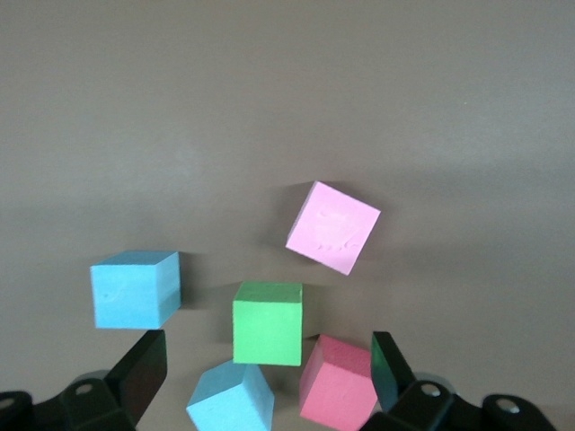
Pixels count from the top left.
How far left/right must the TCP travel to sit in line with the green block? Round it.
Roughly 0.01 m to the left for the green block.

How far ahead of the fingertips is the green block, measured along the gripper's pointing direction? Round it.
0.14 m from the fingertips.

